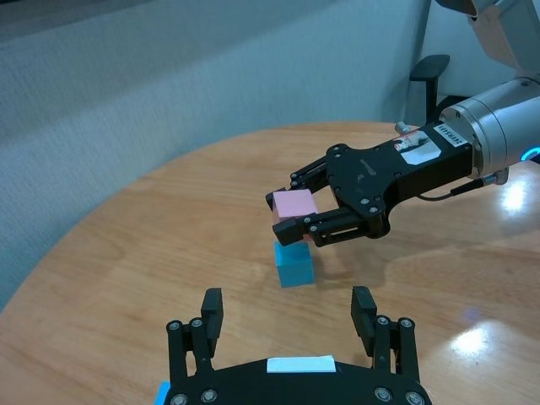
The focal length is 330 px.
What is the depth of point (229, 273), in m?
0.318
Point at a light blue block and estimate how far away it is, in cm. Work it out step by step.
Pixel: (294, 262)
Edges: (275, 265), (313, 262)
Size in pixels = √((313 - 275)² + (265 - 262)²) = 38 px
Actual size ≈ 3.2 cm
Depth = focal length × actual size / size in pixels = 330 × 3.2 / 38 = 27.8 cm
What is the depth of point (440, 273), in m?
0.277
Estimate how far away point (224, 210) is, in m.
0.397
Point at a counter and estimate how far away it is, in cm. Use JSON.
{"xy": [152, 252], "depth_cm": 36.0}
